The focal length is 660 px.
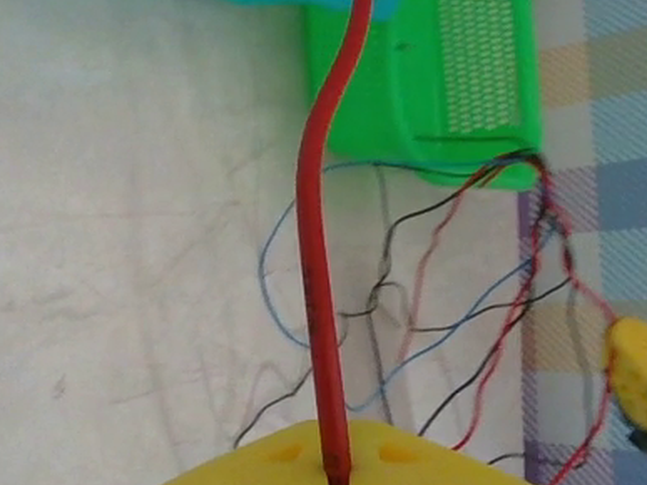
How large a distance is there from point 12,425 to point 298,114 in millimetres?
283

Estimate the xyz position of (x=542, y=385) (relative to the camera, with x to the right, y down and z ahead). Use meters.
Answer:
(0.281, 0.182, 0.844)

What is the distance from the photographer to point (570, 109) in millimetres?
866

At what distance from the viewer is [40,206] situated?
32.5 cm

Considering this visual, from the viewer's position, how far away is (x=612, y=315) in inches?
31.62

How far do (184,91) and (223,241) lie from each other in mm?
97

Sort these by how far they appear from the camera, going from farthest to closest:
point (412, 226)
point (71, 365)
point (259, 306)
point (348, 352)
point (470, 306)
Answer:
point (470, 306) → point (412, 226) → point (348, 352) → point (259, 306) → point (71, 365)

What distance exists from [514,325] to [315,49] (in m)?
0.443

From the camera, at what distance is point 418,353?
0.597m

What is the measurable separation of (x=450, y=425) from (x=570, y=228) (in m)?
0.349

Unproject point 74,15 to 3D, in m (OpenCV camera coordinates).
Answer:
(-0.133, -0.121, 0.345)

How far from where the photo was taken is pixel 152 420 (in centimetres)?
37.0

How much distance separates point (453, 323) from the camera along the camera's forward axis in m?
0.655

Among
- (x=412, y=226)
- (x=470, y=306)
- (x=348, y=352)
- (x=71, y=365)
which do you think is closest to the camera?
(x=71, y=365)

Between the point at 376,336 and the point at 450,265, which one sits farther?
the point at 450,265

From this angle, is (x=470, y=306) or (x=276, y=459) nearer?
(x=276, y=459)

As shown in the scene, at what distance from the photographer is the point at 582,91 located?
2.816 ft

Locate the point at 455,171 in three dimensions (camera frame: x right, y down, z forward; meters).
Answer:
(0.097, -0.053, 0.480)

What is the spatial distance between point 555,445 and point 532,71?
47.6cm

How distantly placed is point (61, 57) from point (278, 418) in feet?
0.865

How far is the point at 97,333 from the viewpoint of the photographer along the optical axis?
1.133 ft

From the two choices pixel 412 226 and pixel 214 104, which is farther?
pixel 412 226

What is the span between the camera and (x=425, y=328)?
2.008 ft
